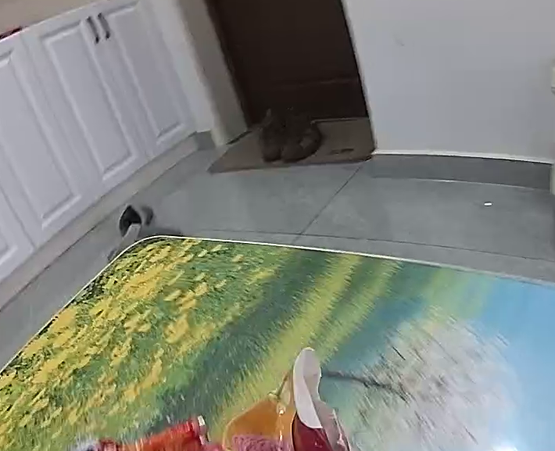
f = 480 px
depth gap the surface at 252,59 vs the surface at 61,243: 0.51 metres.
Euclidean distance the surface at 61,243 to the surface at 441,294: 1.84 metres.
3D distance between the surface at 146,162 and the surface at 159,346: 1.98 metres.
